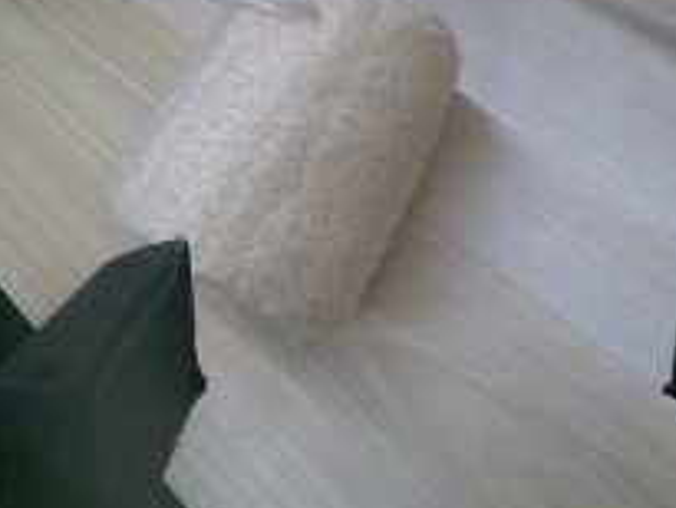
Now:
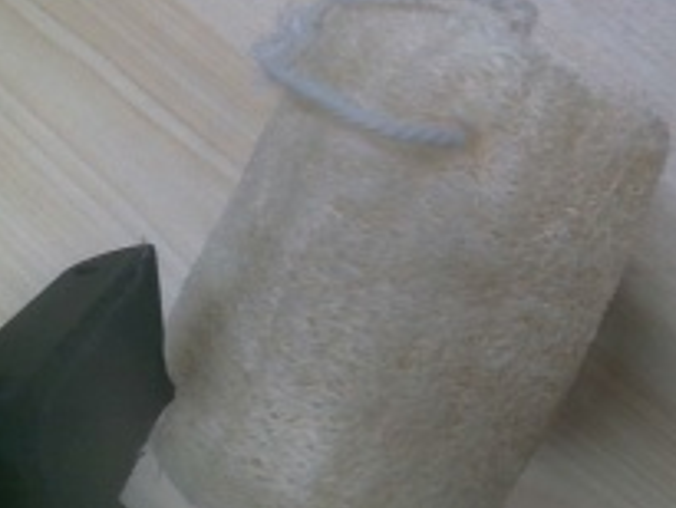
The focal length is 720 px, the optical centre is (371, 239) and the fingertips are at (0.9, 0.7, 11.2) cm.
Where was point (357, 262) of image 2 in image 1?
[243, 75]
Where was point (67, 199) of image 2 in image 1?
[91, 171]
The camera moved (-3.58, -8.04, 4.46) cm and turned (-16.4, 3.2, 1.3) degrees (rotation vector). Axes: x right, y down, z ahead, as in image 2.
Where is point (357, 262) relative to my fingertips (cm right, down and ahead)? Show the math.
In image 1: (243, 75)
Lens distortion: small
Corrected for the turn = (243, 75) rotated by (16.4, -3.2, -1.3) degrees = (176, -164)
Parallax in y = -164 - 262 = -426 px
Pixels from centre = -164 - 239 = -403 px
Depth = (focal length · move down - pixels from centre · move ahead) / parallax = (720 · (-8.04) - (-403) · 4.46) / (-426) = (-5788.8 - (-1797.38)) / (-426) = -3991.42 / (-426) = 9.4 cm
Right of the camera = (x - centre x) · depth / focal length = (357 - 371) · 9.4 / 720 = -0.2 cm
Down from the camera = (y - centre y) · depth / focal length = (262 - 239) · 9.4 / 720 = 0.3 cm
Offset = (right, down, depth) - fingertips = (-0.2, 0.3, 9.4) - (0.9, 0.7, 11.2) = (-1.1, -0.4, -1.8) cm
Is that point where the fingertips would close? yes
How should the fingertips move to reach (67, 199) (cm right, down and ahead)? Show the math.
In image 1: (91, 171)
Lens distortion: small
Corrected for the turn = (91, 171) rotated by (16.4, -3.2, -1.3) degrees = (17, -46)
Parallax in y = -46 - 199 = -245 px
Pixels from centre = -46 - 239 = -285 px
Depth = (focal length · move down - pixels from centre · move ahead) / parallax = (720 · (-8.04) - (-285) · 4.46) / (-245) = (-5788.8 - (-1271.1)) / (-245) = -4517.7 / (-245) = 18.4 cm
Right of the camera = (x - centre x) · depth / focal length = (67 - 371) · 18.4 / 720 = -7.8 cm
Down from the camera = (y - centre y) · depth / focal length = (199 - 239) · 18.4 / 720 = -1.0 cm
Offset = (right, down, depth) - fingertips = (-7.8, -1.0, 18.4) - (0.9, 0.7, 11.2) = (-8.7, -1.7, 7.2) cm
Is that point where the fingertips would close? no
